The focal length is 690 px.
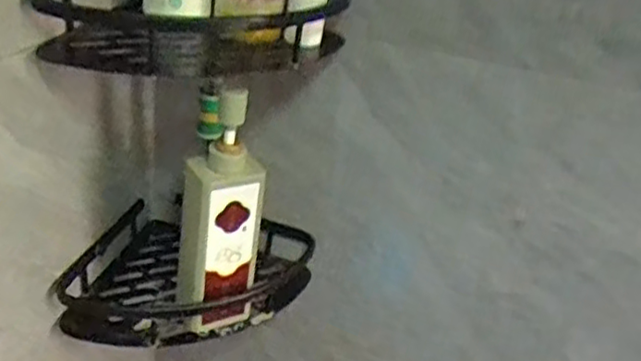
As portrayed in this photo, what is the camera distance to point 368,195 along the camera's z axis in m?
0.77

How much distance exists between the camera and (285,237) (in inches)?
32.29

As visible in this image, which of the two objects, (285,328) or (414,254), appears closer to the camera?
(414,254)

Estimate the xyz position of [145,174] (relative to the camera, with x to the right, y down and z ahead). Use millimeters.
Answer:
(-209, -8, 819)

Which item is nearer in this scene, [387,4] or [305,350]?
[387,4]

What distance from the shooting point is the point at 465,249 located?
76.6 centimetres

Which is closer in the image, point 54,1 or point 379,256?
point 54,1

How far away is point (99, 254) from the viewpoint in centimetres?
73.5

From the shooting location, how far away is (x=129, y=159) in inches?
30.51

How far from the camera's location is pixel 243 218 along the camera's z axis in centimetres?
66.3

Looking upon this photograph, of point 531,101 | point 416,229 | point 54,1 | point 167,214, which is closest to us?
point 54,1

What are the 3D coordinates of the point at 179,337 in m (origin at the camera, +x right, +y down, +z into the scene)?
(-0.146, 0.162, 0.707)

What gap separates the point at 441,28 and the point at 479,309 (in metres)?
0.33

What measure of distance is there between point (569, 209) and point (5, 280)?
55.1cm

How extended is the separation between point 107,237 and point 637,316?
0.58 m

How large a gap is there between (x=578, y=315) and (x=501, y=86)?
11.13 inches

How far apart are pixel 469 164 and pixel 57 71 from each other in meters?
0.41

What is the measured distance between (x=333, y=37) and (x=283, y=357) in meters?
0.43

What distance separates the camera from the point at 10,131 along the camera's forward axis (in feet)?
1.83

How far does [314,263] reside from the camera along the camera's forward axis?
0.83 metres

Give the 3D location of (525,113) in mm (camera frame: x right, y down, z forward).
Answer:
(202, -66, 687)

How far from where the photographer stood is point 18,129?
0.57m

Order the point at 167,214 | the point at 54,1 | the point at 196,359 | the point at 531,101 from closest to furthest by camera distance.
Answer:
the point at 54,1 < the point at 531,101 < the point at 167,214 < the point at 196,359
